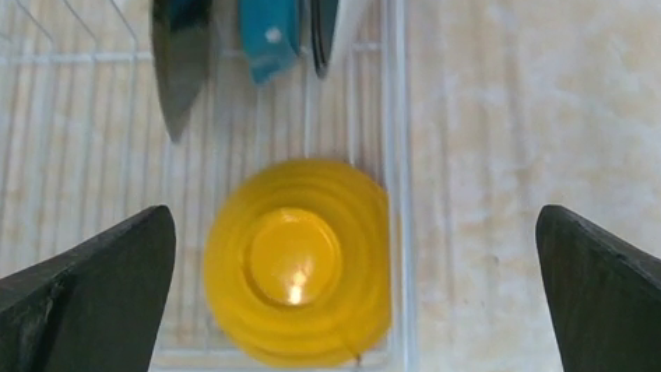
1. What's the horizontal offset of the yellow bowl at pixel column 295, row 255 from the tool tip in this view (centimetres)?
3.7 left
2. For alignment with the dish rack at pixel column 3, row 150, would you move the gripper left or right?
left
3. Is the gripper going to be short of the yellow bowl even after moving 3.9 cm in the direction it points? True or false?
true
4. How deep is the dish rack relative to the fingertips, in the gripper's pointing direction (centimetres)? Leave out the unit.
18.8
